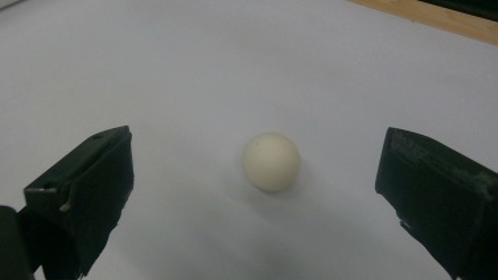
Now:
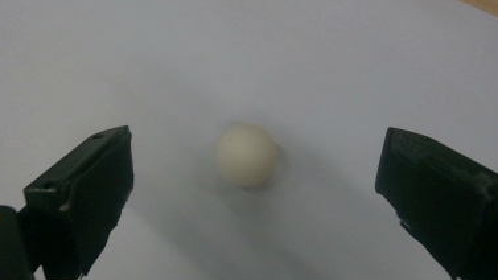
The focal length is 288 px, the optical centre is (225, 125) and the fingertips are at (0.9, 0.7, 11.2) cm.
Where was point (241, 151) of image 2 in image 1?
[267, 154]
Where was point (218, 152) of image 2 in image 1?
[245, 157]
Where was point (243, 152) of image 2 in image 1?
[269, 155]
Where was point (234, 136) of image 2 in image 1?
[261, 141]
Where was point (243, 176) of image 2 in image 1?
[267, 179]
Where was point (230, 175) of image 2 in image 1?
[255, 178]
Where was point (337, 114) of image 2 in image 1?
[353, 127]
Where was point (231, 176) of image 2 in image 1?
[256, 179]
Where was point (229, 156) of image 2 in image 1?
[255, 160]
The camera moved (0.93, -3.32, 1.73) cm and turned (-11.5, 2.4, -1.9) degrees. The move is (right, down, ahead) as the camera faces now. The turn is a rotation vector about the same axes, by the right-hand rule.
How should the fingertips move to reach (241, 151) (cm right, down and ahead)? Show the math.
In image 1: (267, 154)
Lens distortion: small
Corrected for the turn = (267, 154) rotated by (11.5, -2.4, 1.9) degrees = (255, 97)
Disparity in y = 97 - 151 = -54 px
Pixels from centre = 97 - 125 = -28 px
Depth = (focal length * move down - pixels from centre * move ahead) / disparity = (288 * (-3.32) - (-28) * 1.73) / (-54) = (-956.16 - (-48.44)) / (-54) = -907.72 / (-54) = 16.8 cm
Right of the camera = (x - centre x) * depth / focal length = (241 - 225) * 16.8 / 288 = 0.9 cm
Down from the camera = (y - centre y) * depth / focal length = (151 - 125) * 16.8 / 288 = 1.5 cm
Offset = (right, down, depth) - fingertips = (0.9, 1.5, 16.8) - (0.9, 0.7, 11.2) = (0.0, 0.8, 5.6) cm
Between the fingers? no
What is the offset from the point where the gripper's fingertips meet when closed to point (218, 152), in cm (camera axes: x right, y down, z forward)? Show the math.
In image 1: (245, 157)
Lens distortion: small
Corrected for the turn = (245, 157) rotated by (11.5, -2.4, 1.9) degrees = (233, 99)
Disparity in y = 99 - 152 = -53 px
Pixels from centre = 99 - 125 = -26 px
Depth = (focal length * move down - pixels from centre * move ahead) / disparity = (288 * (-3.32) - (-26) * 1.73) / (-53) = (-956.16 - (-44.98)) / (-53) = -911.18 / (-53) = 17.2 cm
Right of the camera = (x - centre x) * depth / focal length = (218 - 225) * 17.2 / 288 = -0.4 cm
Down from the camera = (y - centre y) * depth / focal length = (152 - 125) * 17.2 / 288 = 1.6 cm
Offset = (right, down, depth) - fingertips = (-0.4, 1.6, 17.2) - (0.9, 0.7, 11.2) = (-1.3, 0.9, 6.0) cm
Between the fingers? no
